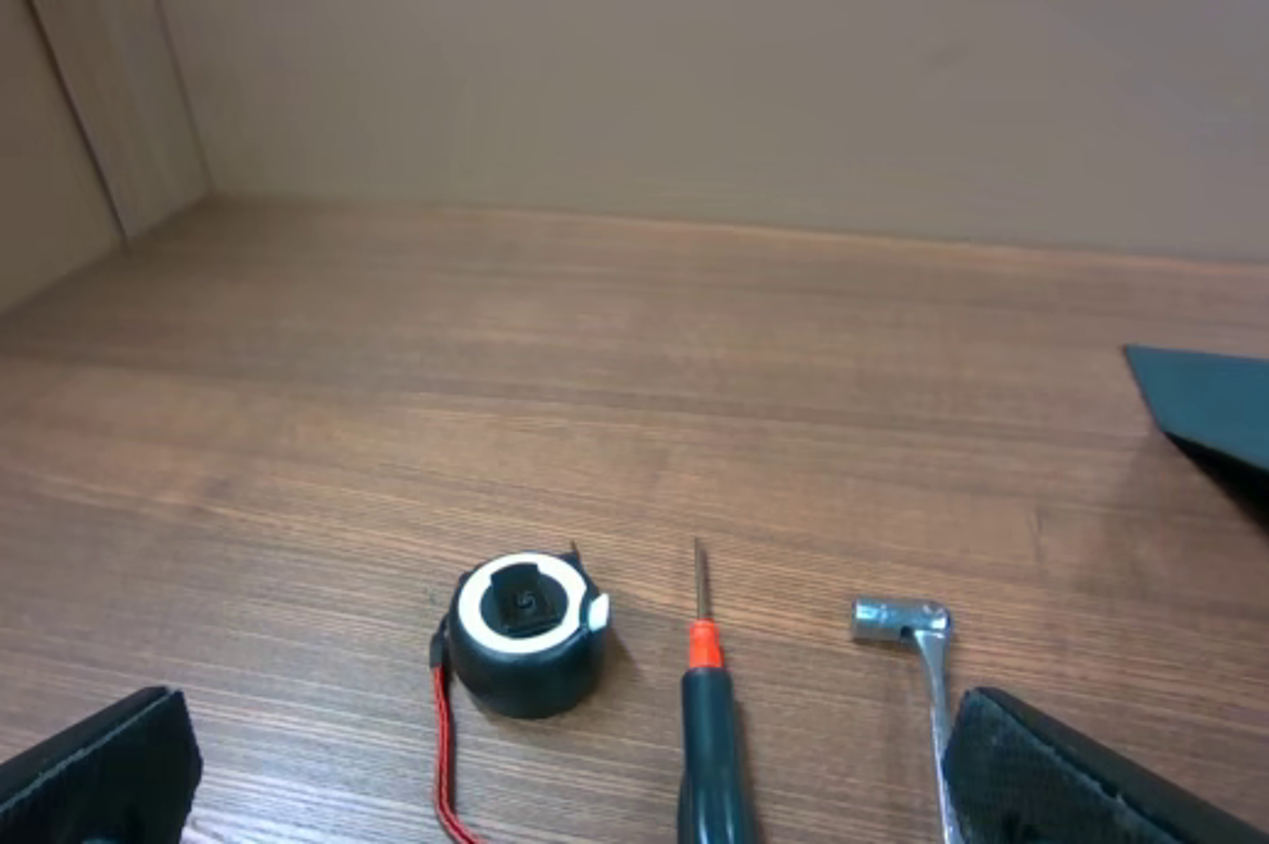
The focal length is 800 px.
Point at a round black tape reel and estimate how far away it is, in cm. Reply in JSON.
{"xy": [531, 609], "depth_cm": 27.3}
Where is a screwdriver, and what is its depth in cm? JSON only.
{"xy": [715, 830], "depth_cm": 22.0}
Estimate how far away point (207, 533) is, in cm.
35.4
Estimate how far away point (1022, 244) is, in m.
0.56
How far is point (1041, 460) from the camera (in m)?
0.37
